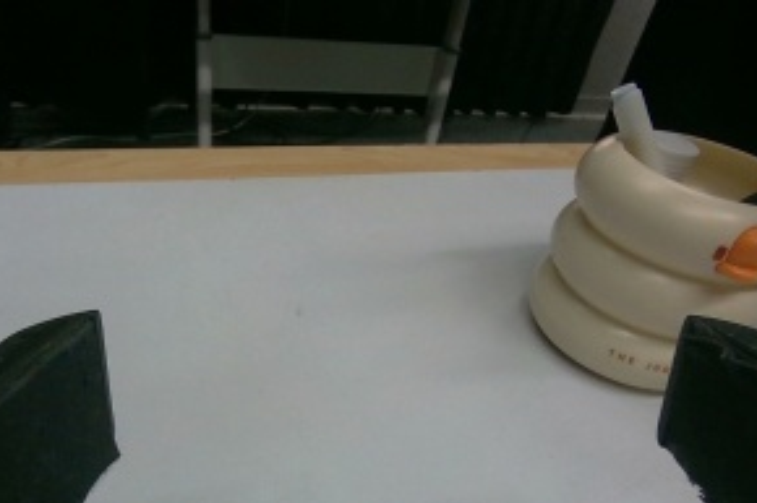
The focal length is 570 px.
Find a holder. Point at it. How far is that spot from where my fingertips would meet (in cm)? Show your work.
Where the fingertips would meet: at (379, 351), depth ≈ 11.4 cm
Holder: at (640, 280), depth ≈ 24.1 cm
Ahead = object depth - fingertip depth = 24.1 - 11.4 = 12.7 cm
Right of the fingertips ≈ 12.2 cm
Down from the fingertips ≈ -2.2 cm
Distance = √(ahead² + right² + down²) = √(12.7² + 12.2² + (-2.2)²) = 17.7 cm
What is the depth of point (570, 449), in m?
0.240
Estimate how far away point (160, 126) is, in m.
1.864
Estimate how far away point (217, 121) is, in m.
1.931
